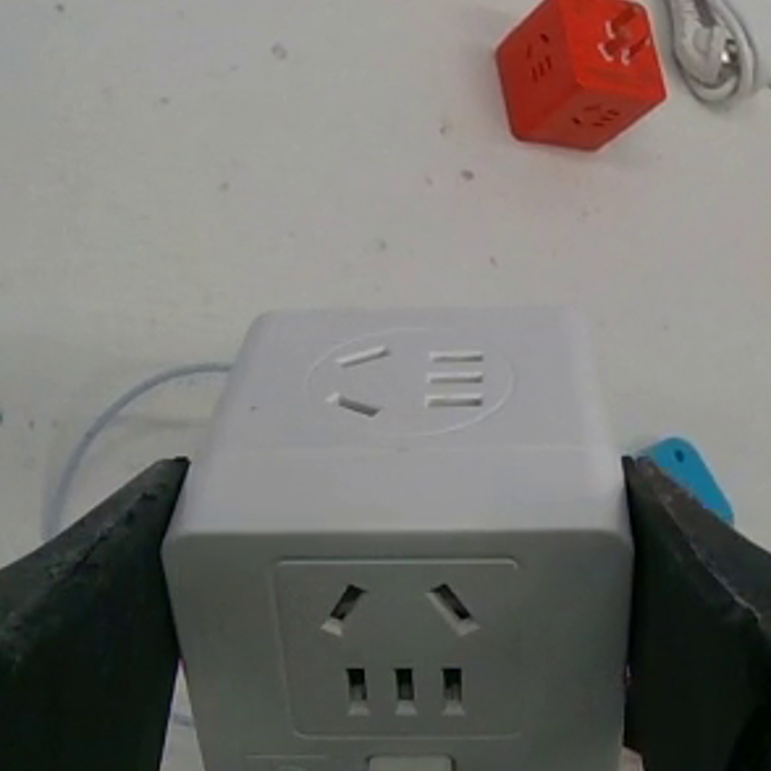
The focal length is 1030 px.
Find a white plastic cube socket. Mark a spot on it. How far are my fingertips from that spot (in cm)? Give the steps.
Where the fingertips would meet: pixel (411, 476), depth ≈ 14.8 cm
White plastic cube socket: pixel (402, 431), depth ≈ 13.5 cm
Forward = object depth - fingertip depth = 13.5 - 14.8 = -1.3 cm
Right of the fingertips ≈ 0.0 cm
Down from the fingertips ≈ -0.8 cm
Distance = √(forward² + right² + down²) = √((-1.3)² + 0.0² + (-0.8)²) = 1.5 cm
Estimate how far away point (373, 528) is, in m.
0.12
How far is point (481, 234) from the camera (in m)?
0.50
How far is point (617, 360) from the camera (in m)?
0.51
